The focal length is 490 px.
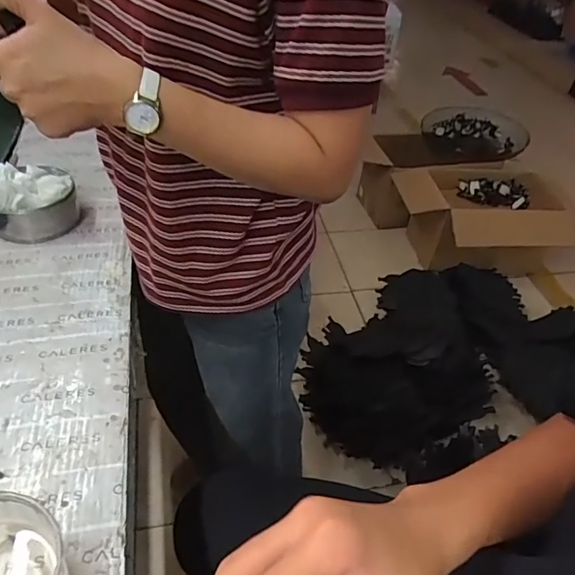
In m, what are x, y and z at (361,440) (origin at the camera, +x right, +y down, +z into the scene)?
(0.209, 0.430, 1.356)

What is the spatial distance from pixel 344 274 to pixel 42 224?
1521 mm

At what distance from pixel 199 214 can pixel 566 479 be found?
17.30 inches

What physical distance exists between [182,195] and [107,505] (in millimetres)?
323

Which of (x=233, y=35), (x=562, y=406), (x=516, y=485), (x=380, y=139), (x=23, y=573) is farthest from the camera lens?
(x=380, y=139)

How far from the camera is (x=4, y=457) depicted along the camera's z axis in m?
0.461

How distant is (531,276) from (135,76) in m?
2.114

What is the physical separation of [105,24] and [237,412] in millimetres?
542

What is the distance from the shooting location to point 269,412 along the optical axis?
804 millimetres

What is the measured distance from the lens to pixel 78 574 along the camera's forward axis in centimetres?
38.8

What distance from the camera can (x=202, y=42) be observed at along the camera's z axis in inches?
18.12

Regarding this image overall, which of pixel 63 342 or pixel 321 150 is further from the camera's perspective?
pixel 63 342

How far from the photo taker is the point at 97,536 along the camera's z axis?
0.411m

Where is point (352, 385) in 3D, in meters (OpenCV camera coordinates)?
(0.188, 0.285, 1.409)

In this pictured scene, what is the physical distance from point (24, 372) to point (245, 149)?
0.335 m

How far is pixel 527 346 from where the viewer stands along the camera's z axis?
5.285 ft

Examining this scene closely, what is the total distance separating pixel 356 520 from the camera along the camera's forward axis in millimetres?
242

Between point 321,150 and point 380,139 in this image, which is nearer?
point 321,150

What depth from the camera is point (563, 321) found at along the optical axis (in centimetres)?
170.3

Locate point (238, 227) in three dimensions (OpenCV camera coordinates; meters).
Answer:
(-0.057, -0.069, 0.586)

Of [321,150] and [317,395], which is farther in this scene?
[317,395]

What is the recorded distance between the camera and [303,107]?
456 millimetres

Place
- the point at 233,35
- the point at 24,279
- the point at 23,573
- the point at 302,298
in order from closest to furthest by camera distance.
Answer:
1. the point at 23,573
2. the point at 233,35
3. the point at 24,279
4. the point at 302,298
